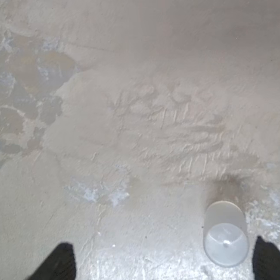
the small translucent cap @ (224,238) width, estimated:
2.3 centimeters
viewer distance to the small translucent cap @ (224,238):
15.7 centimeters
